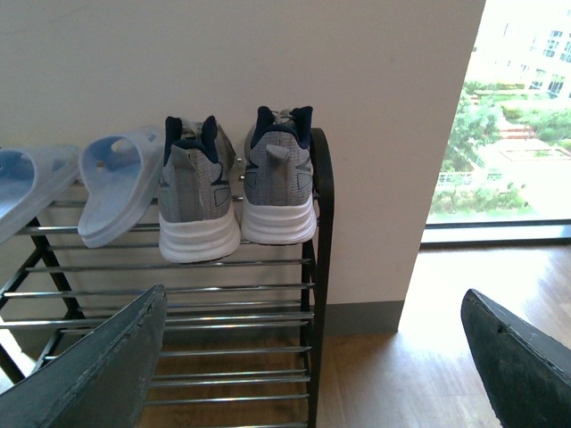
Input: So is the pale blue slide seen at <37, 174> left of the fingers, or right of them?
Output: Left, no doubt.
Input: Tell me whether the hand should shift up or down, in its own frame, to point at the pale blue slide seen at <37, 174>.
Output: It's down in the gripper's frame.
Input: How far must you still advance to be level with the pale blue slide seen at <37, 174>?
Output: Approximately 29.3 cm.
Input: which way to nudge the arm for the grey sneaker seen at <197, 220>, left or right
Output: Going by the photo, left.
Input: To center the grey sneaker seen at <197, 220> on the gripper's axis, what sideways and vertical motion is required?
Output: Move the gripper 9.4 cm left and 10.5 cm down.
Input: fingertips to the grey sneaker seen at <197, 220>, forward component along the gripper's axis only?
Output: Still 22.0 cm.
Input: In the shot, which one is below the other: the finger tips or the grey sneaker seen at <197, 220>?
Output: The finger tips appear below the grey sneaker seen at <197, 220> in the shot.
